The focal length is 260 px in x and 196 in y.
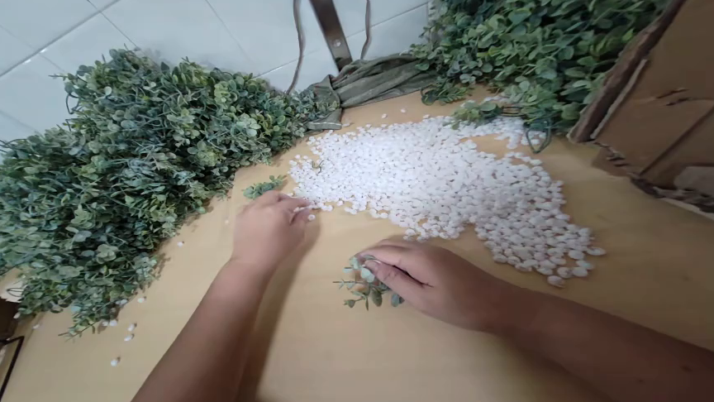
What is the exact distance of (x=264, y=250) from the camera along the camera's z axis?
239 millimetres

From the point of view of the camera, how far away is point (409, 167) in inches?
14.04

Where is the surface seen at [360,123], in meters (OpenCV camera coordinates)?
(0.003, -0.177, 0.456)

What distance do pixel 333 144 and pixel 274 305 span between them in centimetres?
32.4

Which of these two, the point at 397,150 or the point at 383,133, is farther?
the point at 383,133

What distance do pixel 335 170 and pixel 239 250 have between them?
208 mm

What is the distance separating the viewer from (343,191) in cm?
35.6

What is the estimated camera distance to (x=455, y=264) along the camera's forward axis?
0.704 feet

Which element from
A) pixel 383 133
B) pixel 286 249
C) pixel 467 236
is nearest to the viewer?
pixel 286 249

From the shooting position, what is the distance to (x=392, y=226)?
31.0 centimetres

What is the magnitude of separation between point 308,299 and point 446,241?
0.528 feet

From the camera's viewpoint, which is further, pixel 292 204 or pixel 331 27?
pixel 331 27

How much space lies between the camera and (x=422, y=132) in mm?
390

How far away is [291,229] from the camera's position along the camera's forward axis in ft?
0.880

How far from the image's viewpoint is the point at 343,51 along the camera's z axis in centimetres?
45.5

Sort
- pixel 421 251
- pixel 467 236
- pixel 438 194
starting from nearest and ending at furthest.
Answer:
pixel 421 251
pixel 467 236
pixel 438 194

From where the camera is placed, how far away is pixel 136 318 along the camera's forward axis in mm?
337

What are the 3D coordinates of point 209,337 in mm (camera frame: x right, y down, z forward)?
(-118, 146, 191)

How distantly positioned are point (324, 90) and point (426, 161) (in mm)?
264

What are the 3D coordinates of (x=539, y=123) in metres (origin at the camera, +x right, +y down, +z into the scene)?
(0.194, -0.113, 0.332)

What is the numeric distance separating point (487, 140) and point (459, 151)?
0.037m

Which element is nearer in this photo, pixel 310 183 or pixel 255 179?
pixel 310 183

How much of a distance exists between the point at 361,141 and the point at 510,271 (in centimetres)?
27.6
